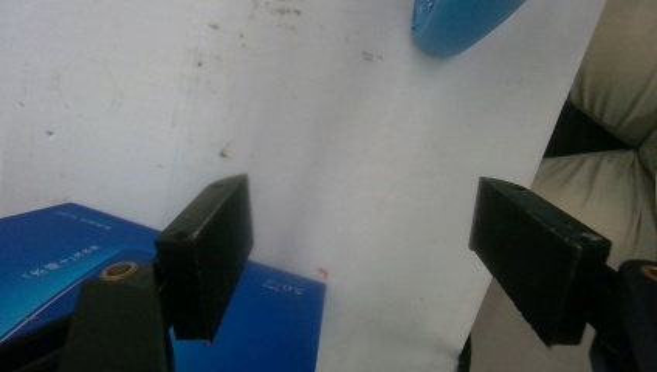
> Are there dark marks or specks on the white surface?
Yes, there are several.
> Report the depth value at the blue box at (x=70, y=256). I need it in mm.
The blue box at (x=70, y=256) sits about 220mm away.
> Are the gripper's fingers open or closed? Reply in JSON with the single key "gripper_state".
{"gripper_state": "open"}
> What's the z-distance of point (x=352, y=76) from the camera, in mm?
The camera is 271mm from point (x=352, y=76).
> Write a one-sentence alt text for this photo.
Two black gripper fingers reach over a marked white surface with a flat blue item at the lower left and a light blue object at the top.
